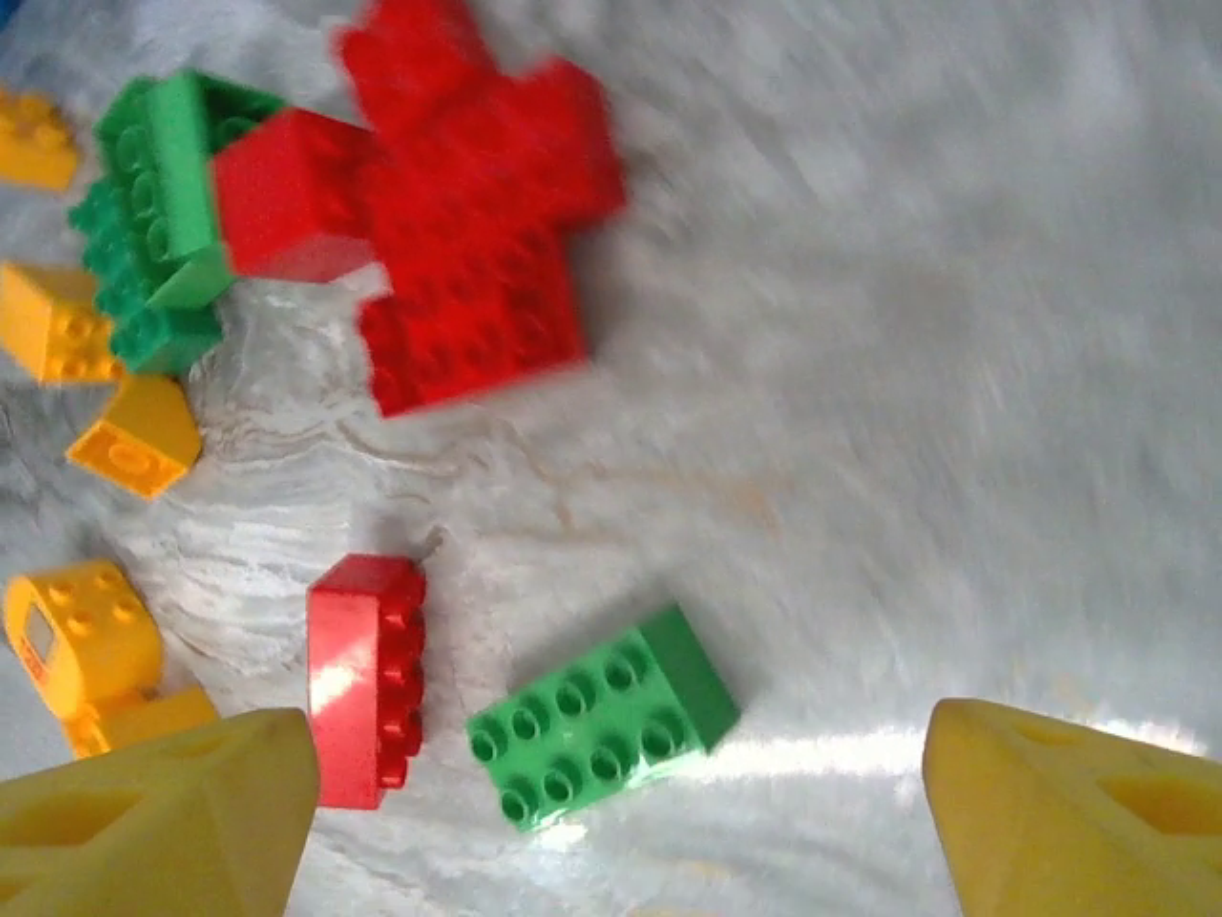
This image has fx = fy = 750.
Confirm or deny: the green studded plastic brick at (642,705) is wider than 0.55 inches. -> Yes.
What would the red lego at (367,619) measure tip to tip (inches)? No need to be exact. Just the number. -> 3
